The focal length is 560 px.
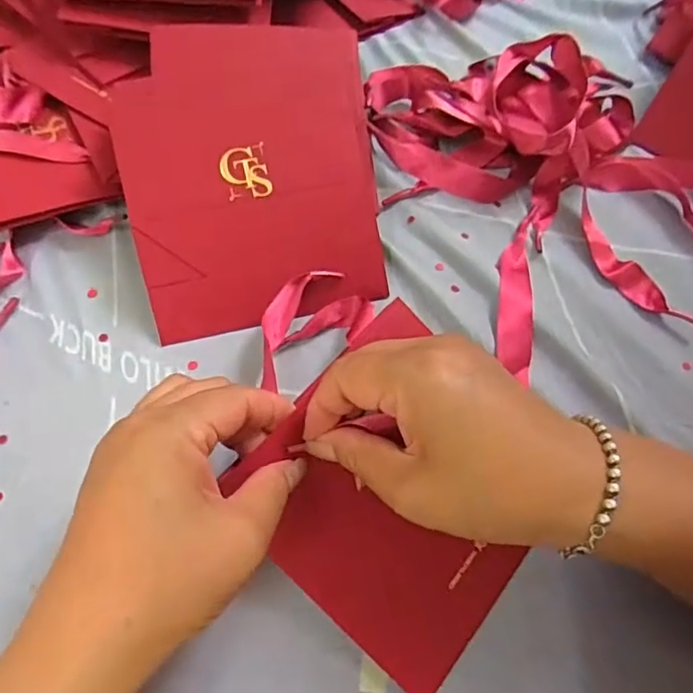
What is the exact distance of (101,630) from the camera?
17.7 cm

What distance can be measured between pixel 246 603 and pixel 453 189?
28.4cm

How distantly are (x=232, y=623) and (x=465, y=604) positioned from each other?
0.11 metres

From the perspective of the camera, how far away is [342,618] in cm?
25.7

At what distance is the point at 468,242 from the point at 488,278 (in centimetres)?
3.1

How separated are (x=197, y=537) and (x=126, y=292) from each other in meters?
0.20

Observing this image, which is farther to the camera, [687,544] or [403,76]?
[403,76]

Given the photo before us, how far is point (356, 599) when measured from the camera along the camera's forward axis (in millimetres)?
261

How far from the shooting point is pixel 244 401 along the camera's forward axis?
235mm

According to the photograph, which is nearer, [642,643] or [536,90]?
[642,643]

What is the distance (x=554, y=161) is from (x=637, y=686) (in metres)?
0.31

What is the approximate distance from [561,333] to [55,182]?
0.33 m

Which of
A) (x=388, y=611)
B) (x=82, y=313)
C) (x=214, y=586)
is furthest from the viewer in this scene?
(x=82, y=313)

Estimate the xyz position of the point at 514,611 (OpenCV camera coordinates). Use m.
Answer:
(0.082, 0.130, 0.274)

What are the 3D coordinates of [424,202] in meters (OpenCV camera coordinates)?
(0.053, -0.099, 0.382)

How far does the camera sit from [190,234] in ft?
1.05

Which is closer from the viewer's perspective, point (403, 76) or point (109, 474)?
point (109, 474)

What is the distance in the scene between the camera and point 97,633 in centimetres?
17.6

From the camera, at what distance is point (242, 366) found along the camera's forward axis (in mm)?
318

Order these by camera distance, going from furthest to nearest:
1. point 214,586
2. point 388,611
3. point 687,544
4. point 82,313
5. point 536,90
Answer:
1. point 536,90
2. point 82,313
3. point 388,611
4. point 687,544
5. point 214,586

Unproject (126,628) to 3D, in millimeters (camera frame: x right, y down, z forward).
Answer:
(-70, 89, 177)

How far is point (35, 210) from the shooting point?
0.34 metres

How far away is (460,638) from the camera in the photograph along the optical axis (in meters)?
0.27
